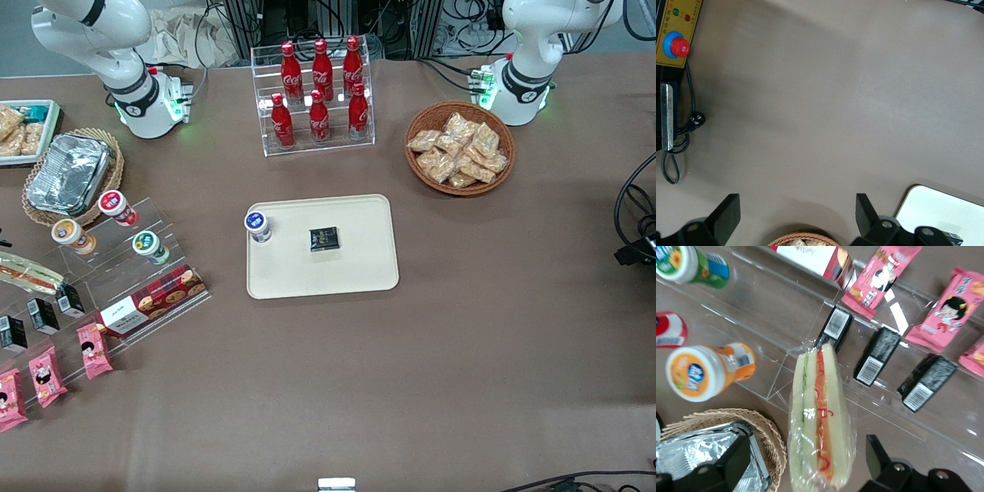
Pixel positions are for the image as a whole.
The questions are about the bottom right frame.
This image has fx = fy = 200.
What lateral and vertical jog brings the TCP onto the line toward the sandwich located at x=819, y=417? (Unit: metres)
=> 0.007 metres to the right, 0.005 metres up
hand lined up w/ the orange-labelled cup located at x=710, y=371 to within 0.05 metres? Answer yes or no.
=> No
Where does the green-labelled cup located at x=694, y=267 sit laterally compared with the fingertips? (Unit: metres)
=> 0.149 metres to the left
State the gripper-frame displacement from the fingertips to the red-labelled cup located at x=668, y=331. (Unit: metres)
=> 0.185 metres to the left, 0.089 metres up, 0.104 metres forward
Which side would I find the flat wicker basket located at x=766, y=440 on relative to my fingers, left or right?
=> Left
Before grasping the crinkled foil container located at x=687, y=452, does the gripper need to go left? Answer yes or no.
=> Yes
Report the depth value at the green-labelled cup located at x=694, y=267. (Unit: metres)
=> 0.243 metres
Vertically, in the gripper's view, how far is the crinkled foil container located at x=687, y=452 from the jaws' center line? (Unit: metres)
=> 0.169 metres down
